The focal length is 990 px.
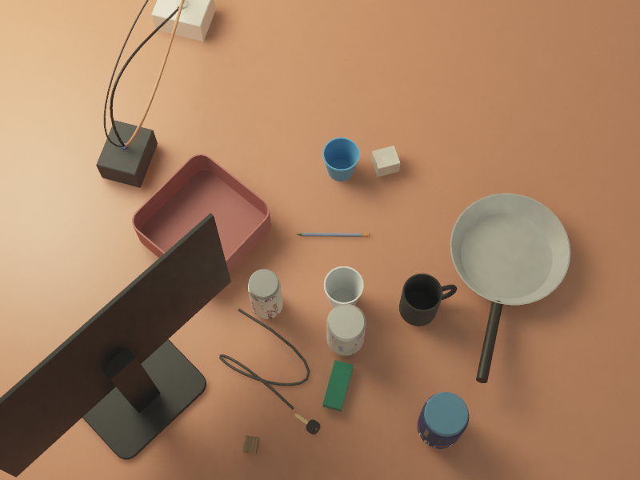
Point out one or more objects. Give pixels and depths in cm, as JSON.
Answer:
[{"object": "pan", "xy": [508, 257], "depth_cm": 202.0}, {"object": "pen", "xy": [334, 234], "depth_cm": 203.6}]

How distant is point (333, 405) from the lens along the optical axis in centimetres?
189.1

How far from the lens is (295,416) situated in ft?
6.241

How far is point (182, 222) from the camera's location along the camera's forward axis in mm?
2052

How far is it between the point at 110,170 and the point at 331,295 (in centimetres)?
52.3

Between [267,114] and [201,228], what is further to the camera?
[267,114]

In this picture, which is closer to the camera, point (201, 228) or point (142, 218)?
point (201, 228)

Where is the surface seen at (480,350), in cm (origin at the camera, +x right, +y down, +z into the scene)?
(31.5, 21.6, 195.3)

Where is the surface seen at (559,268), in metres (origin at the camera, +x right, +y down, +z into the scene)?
(0.479, 0.057, 1.987)

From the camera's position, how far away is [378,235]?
2.043m

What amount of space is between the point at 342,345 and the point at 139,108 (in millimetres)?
706

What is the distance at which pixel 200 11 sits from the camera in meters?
2.172

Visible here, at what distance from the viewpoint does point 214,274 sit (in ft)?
5.751

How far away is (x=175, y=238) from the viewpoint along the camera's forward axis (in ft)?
6.690

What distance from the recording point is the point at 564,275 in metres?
1.962

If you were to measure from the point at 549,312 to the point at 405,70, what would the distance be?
2.028 feet

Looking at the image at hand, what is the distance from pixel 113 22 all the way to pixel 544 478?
134.3 cm

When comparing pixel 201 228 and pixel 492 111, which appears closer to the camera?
pixel 201 228
